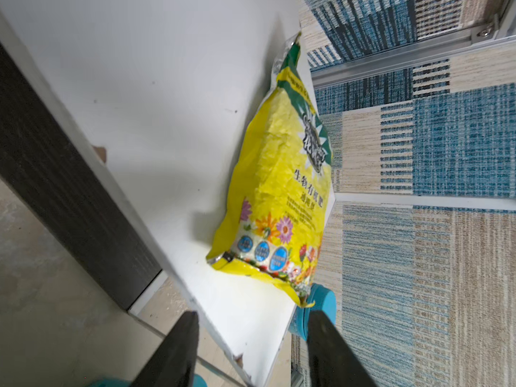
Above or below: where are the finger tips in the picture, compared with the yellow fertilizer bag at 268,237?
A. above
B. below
B
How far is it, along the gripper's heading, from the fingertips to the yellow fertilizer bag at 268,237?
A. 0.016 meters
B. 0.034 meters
B
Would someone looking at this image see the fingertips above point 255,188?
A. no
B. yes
A
